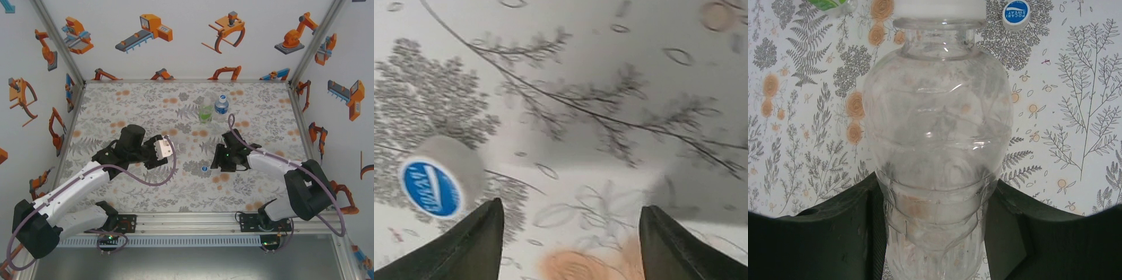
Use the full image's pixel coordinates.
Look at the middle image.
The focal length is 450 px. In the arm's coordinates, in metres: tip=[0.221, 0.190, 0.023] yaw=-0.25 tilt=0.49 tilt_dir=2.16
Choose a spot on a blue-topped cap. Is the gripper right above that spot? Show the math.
Blue-topped cap: at (440, 182)
Going straight down, the gripper lands at: (583, 192)
Error right in the image ≈ -0.049 m
Error up in the image ≈ 0.003 m
Image right, in the arm's axes = (cos(yaw), sin(yaw)) = (cos(-0.25), sin(-0.25)) = (0.969, -0.247)
Image up, in the arm's axes = (-sin(yaw), cos(yaw)) = (0.247, 0.969)
Move = error right * image right + error up * image up = -0.049 * (0.969, -0.247) + 0.003 * (0.247, 0.969) = (-0.047, 0.015) m
Target = tip + move = (0.221, 0.190) + (-0.047, 0.015) = (0.174, 0.205) m
Length of the move = sqrt((-0.047)^2 + 0.015^2) = 0.049 m
Lined up (within 0.02 m)? 0.049 >= 0.02, so no
